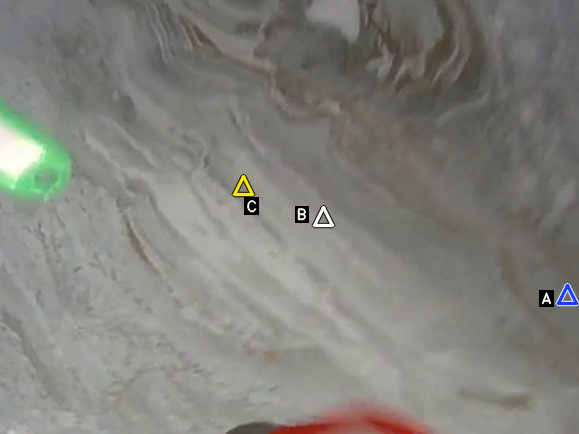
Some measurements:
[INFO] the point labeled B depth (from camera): 24.6cm
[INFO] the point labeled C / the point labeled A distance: 11.7cm
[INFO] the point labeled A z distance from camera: 22.6cm
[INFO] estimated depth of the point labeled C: 25.4cm
